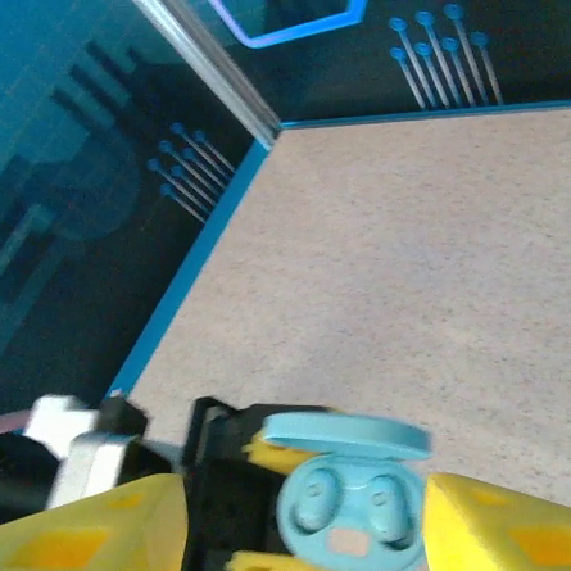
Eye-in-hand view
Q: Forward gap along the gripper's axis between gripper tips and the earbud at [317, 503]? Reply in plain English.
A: The remaining forward travel before the fingers are even with the earbud at [317, 503] is 67 mm.
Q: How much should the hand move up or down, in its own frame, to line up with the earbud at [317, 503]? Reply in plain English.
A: Looking through the wrist camera, the vertical separation between the gripper's forward line and the earbud at [317, 503] is 73 mm down.
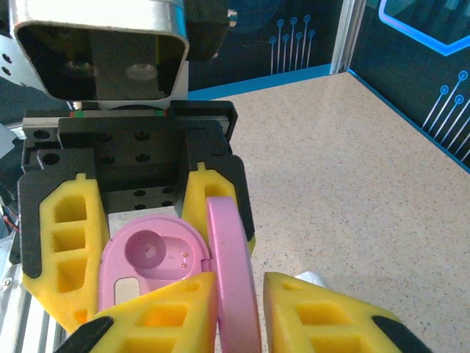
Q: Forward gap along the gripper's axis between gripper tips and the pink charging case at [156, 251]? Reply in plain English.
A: The remaining forward travel before the fingers are even with the pink charging case at [156, 251] is 17 mm.
